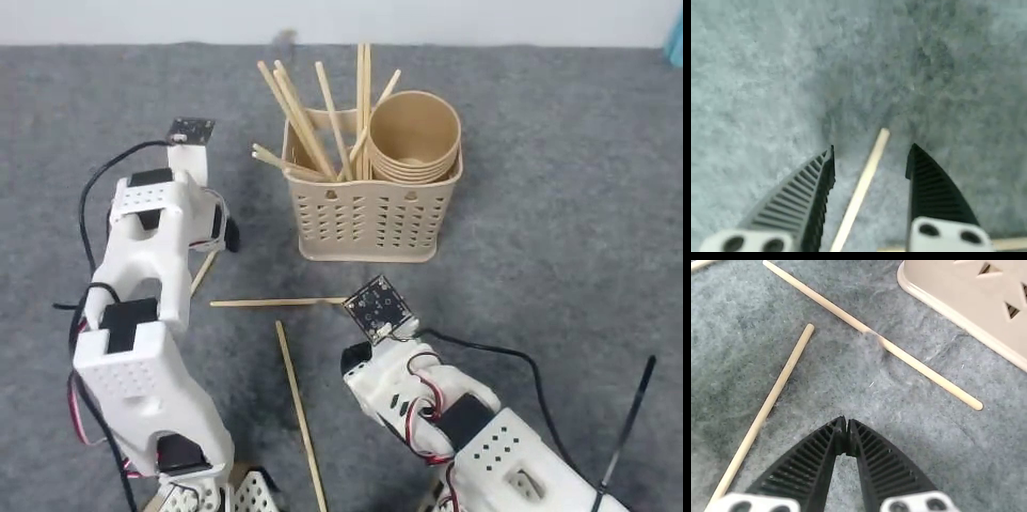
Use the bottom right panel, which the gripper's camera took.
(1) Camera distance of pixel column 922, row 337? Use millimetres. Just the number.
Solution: 169
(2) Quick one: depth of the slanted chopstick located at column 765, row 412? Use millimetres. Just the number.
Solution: 156
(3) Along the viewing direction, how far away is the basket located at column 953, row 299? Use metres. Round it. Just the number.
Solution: 0.16
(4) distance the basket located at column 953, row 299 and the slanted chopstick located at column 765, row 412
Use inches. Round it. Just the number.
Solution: 6
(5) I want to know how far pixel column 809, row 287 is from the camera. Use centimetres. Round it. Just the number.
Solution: 18
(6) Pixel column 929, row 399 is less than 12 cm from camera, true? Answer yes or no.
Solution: no
